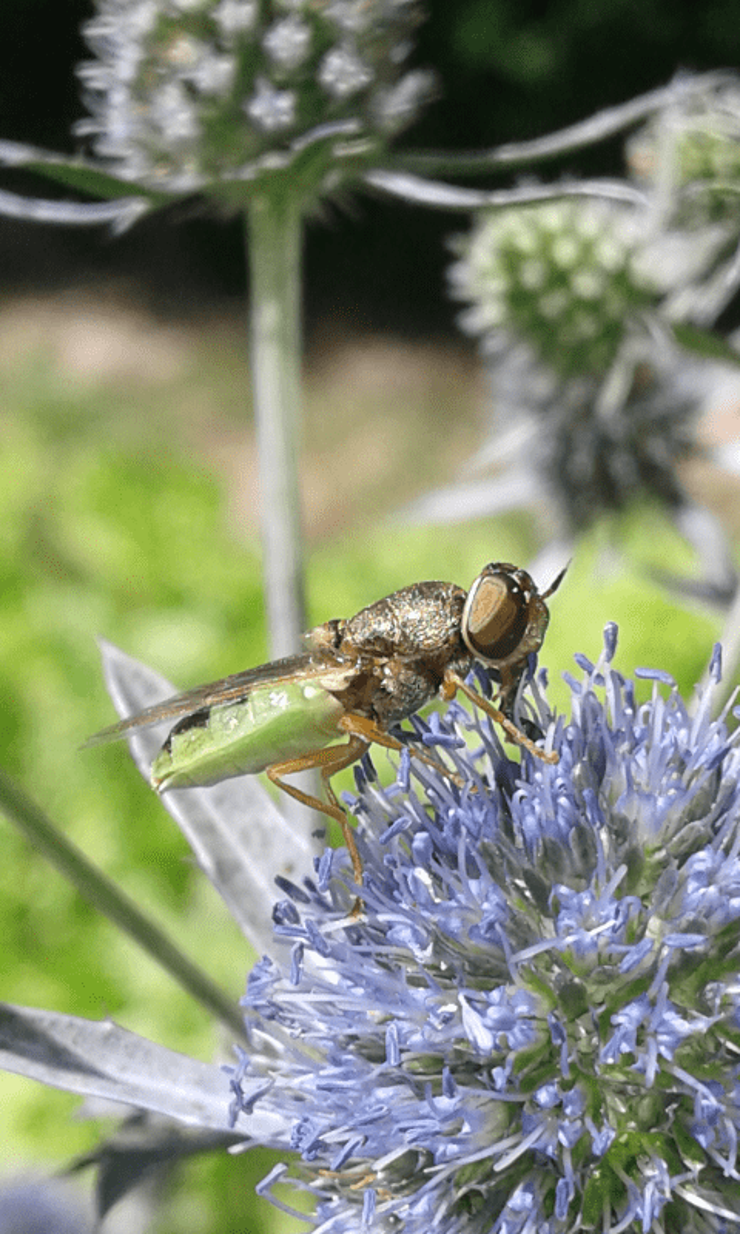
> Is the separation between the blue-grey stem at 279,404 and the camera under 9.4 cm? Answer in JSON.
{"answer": true}
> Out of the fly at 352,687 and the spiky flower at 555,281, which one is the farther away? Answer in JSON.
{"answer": "spiky flower"}
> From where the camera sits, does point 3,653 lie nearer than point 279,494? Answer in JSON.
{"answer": false}
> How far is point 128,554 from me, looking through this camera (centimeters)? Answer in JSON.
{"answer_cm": 11.6}
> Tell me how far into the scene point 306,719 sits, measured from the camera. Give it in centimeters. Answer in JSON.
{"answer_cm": 5.5}
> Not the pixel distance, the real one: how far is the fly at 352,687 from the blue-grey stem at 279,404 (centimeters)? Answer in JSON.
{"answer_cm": 1.5}
